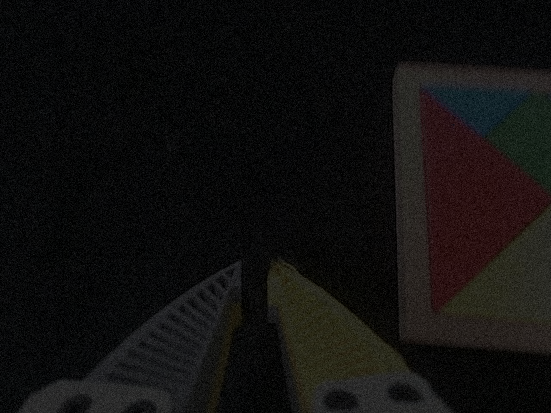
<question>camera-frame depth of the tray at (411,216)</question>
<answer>6 in</answer>
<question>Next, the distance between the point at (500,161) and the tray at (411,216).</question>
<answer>2 in</answer>
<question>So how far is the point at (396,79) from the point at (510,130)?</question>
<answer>2 in</answer>
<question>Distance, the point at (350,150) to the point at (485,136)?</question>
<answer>2 in</answer>
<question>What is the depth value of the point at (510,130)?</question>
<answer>6 in</answer>
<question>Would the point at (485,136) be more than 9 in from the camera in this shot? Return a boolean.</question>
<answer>False</answer>
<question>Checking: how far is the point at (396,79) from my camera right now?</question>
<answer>7 in</answer>
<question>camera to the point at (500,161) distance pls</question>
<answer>6 in</answer>
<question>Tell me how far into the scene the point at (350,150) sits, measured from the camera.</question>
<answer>6 in</answer>
